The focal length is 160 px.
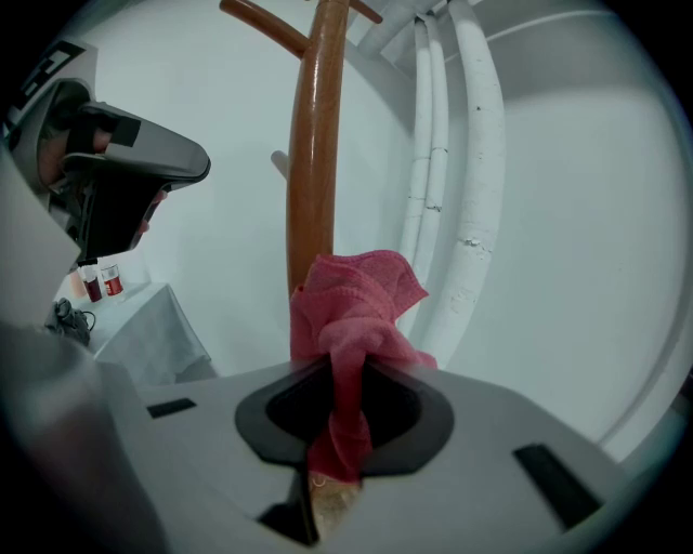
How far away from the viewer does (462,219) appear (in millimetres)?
285

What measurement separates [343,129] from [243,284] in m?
0.699

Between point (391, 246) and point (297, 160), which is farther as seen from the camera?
point (391, 246)

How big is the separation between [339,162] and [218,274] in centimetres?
59.7

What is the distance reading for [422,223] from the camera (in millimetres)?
386

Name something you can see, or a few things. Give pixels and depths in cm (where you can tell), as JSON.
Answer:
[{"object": "pole", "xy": [317, 153]}, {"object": "bunched cloth", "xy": [353, 310], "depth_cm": 10.6}]

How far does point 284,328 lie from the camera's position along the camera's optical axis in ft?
1.987

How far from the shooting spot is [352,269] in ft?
0.380

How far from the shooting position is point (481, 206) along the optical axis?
249 millimetres

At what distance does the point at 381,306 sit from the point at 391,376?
0.047 metres

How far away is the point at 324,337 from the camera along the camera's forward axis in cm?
10.3

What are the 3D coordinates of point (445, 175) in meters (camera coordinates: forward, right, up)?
(0.346, 0.248, 0.264)

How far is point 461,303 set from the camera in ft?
1.030

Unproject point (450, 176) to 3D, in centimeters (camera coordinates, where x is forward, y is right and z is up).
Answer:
(34.6, 26.4, 26.3)

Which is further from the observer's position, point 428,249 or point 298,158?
point 428,249

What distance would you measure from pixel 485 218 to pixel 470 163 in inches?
4.62

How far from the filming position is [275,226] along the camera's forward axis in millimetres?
498

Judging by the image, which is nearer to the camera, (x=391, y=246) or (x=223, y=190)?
(x=223, y=190)
